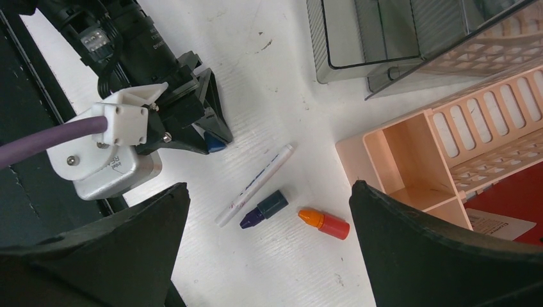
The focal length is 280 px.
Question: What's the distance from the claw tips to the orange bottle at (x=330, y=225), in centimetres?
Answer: The orange bottle at (x=330, y=225) is 18.2 centimetres away.

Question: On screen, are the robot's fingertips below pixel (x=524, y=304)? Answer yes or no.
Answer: No.

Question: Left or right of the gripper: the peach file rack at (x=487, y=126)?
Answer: Right!

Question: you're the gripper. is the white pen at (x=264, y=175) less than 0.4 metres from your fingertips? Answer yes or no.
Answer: yes

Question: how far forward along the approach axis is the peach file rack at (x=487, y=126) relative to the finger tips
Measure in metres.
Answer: It's 0.165 metres.

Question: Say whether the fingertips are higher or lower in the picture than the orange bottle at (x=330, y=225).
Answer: The fingertips are higher in the picture.

